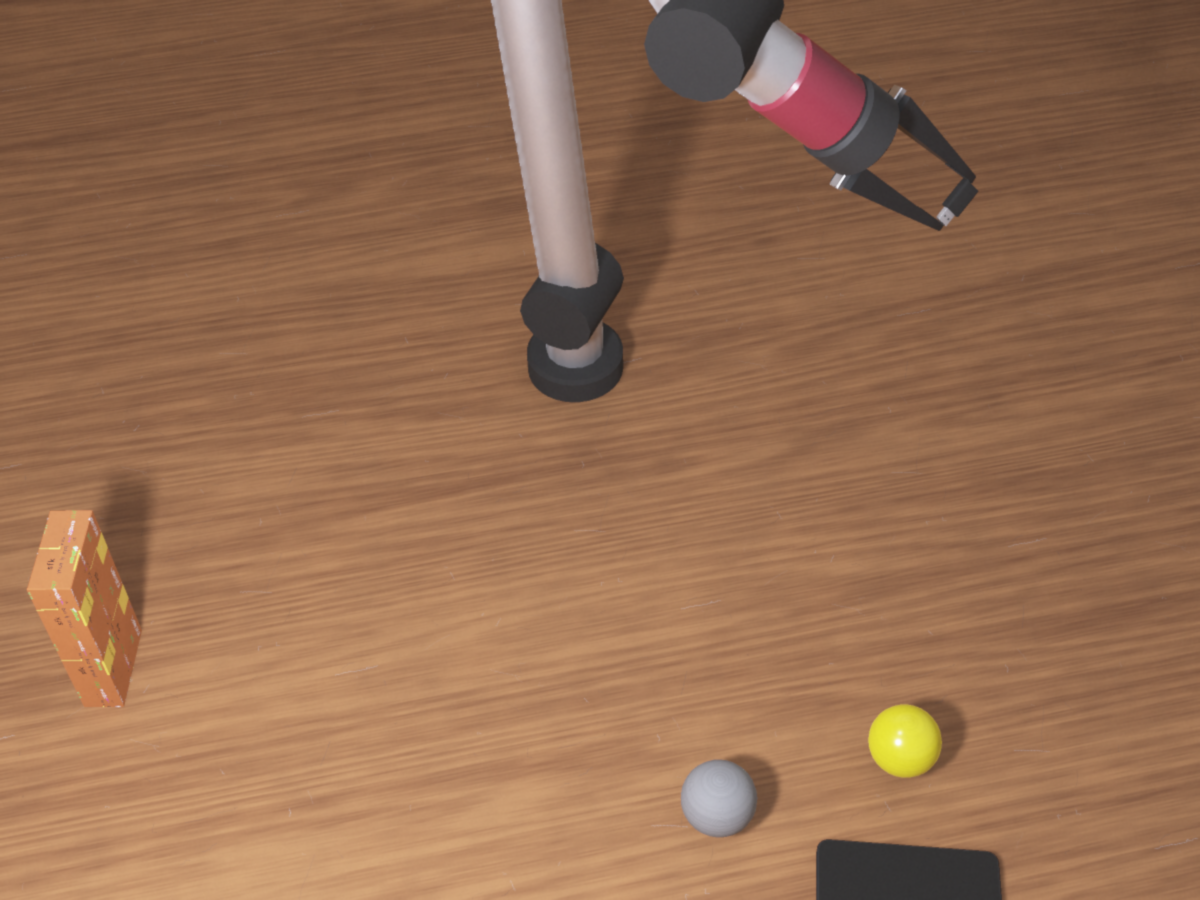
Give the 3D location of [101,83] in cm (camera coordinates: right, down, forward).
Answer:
(-66.7, -49.0, 215.5)

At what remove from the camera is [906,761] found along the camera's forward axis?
4.632 ft

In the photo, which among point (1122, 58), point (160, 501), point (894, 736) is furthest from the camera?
point (1122, 58)

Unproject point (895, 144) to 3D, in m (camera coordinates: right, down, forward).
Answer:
(0.374, -0.387, 2.040)

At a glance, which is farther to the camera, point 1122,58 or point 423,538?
point 1122,58

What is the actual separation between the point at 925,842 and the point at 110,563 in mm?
776

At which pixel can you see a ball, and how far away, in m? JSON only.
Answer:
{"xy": [905, 741], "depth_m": 1.410}

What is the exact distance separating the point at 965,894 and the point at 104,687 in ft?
2.609

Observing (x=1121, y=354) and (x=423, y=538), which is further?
(x=1121, y=354)

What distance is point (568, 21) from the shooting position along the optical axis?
2.228m

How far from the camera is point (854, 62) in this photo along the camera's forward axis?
2.154m

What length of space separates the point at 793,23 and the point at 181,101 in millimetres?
833

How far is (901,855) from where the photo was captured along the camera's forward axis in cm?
139.5

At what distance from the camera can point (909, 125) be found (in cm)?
133.7

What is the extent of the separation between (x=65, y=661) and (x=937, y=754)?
30.99 inches

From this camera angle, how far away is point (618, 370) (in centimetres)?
176.0

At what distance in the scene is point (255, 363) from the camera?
1.809 meters

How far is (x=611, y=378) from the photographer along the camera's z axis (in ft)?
5.752
